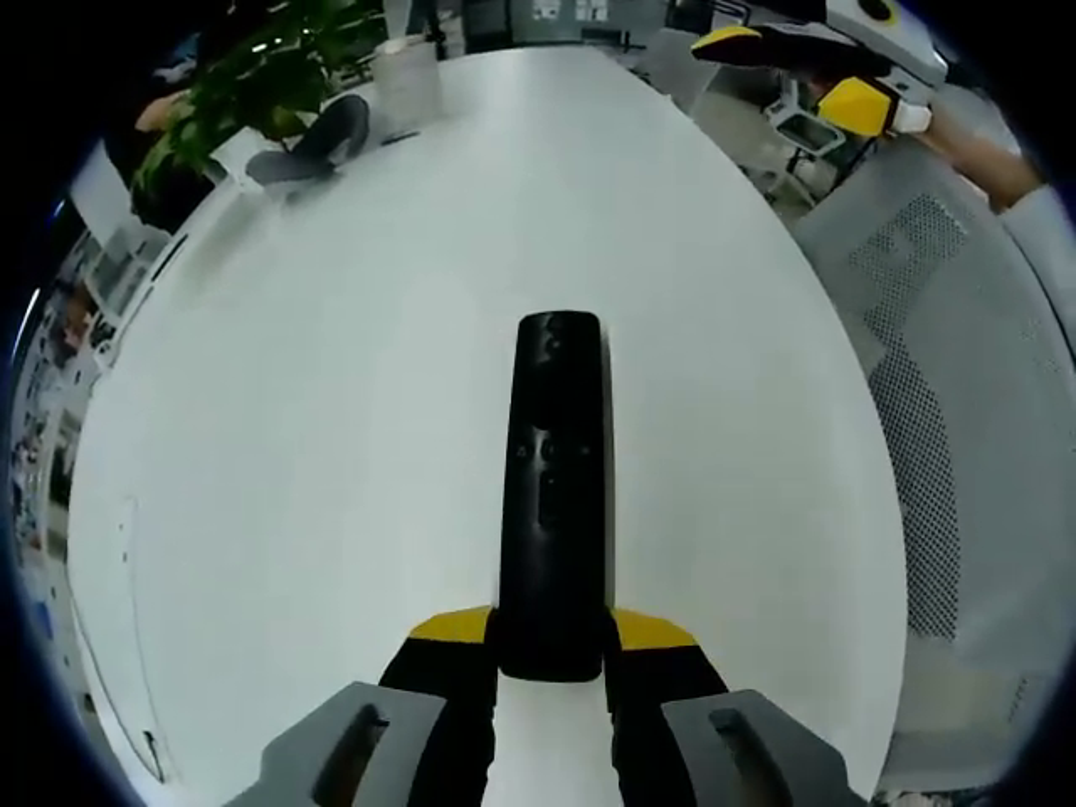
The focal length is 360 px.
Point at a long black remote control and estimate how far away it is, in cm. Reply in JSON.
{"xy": [550, 617], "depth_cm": 10.6}
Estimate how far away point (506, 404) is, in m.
0.159
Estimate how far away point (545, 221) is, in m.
0.205
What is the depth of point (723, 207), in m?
0.216
